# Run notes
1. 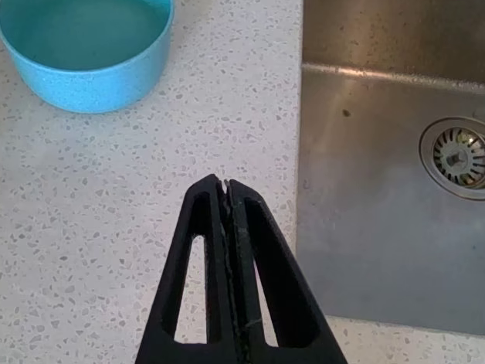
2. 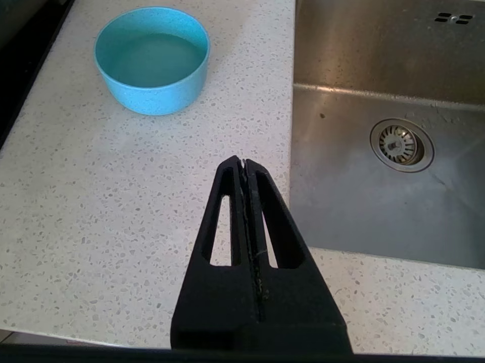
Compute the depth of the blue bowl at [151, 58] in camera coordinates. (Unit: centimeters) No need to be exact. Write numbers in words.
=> thirty-six centimetres
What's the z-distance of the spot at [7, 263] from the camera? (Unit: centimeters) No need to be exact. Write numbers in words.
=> twenty-six centimetres
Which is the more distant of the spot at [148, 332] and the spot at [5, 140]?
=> the spot at [5, 140]
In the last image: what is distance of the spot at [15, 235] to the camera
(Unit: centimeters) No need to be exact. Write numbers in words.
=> twenty-seven centimetres
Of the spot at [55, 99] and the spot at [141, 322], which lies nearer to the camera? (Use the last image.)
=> the spot at [141, 322]
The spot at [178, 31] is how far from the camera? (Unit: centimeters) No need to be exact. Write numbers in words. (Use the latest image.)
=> thirty-six centimetres
